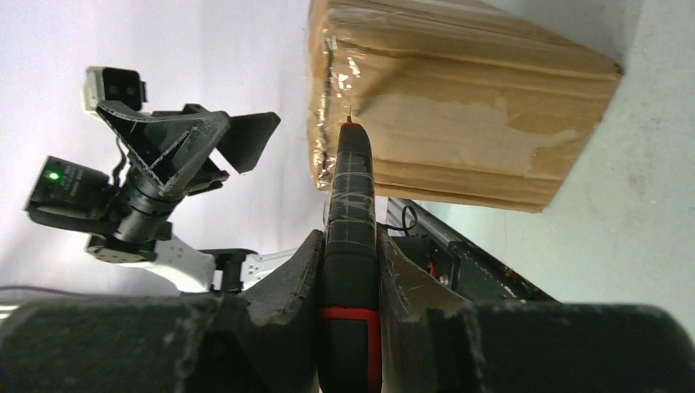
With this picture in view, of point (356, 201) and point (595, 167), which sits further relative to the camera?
point (595, 167)

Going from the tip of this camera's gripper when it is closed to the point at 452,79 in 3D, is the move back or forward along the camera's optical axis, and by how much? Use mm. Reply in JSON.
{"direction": "forward", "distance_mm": 71}

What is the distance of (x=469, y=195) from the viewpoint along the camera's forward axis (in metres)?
0.28

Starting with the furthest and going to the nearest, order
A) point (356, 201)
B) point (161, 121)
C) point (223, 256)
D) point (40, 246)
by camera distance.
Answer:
point (40, 246)
point (223, 256)
point (161, 121)
point (356, 201)

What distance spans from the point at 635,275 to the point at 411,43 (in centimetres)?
20.3

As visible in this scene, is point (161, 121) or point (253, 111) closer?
point (161, 121)

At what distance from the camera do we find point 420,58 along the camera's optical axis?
21.1 cm

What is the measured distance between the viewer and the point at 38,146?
731mm

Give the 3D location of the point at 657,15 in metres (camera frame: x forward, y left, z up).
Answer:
(0.215, -0.189, 0.111)

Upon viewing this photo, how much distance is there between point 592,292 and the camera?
25.4 cm

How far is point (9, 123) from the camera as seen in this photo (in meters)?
0.71

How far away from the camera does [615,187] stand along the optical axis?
0.24 metres

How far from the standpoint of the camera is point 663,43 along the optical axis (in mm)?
210

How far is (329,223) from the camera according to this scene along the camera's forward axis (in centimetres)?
12.3

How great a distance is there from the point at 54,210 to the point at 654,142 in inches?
18.87

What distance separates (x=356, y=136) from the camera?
17.2 cm

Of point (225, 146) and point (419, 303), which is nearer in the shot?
point (419, 303)

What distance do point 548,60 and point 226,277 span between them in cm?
54.6

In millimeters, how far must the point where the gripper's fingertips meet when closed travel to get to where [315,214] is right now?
705

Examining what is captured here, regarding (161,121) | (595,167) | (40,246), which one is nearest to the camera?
(595,167)

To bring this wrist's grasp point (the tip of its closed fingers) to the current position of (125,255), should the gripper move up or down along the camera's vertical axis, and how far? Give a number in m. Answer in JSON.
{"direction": "down", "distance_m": 0.051}

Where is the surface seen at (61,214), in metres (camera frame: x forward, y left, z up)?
(0.333, 0.276, -0.017)

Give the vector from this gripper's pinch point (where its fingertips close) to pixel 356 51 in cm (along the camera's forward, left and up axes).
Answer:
(5.9, -0.4, 10.4)

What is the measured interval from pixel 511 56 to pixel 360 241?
0.18 metres

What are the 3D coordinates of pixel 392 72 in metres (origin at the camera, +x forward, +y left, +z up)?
(0.217, -0.026, 0.077)

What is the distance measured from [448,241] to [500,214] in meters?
0.13

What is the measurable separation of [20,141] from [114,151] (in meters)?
0.18
